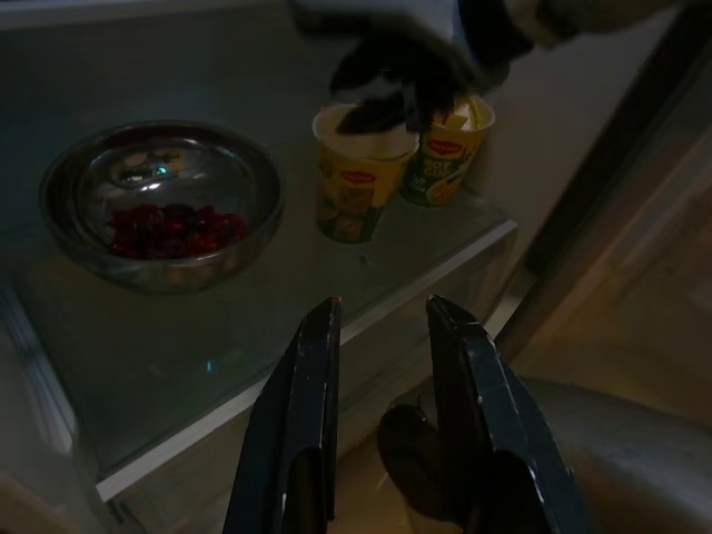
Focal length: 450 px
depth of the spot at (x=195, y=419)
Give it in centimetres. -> 32.4
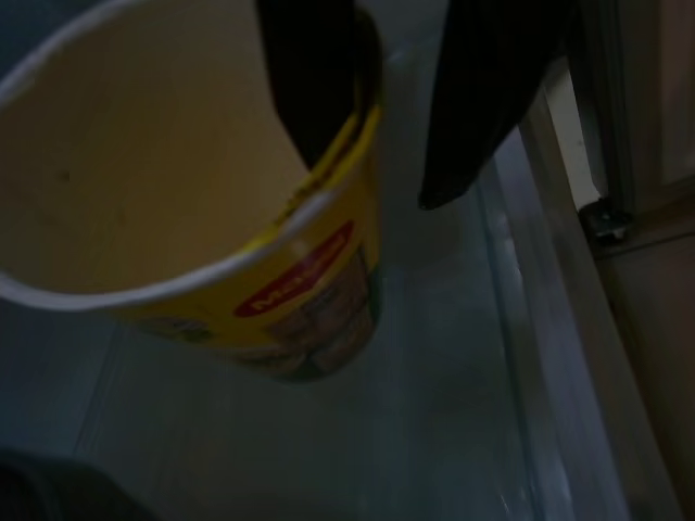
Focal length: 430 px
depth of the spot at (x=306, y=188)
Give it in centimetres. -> 6.5
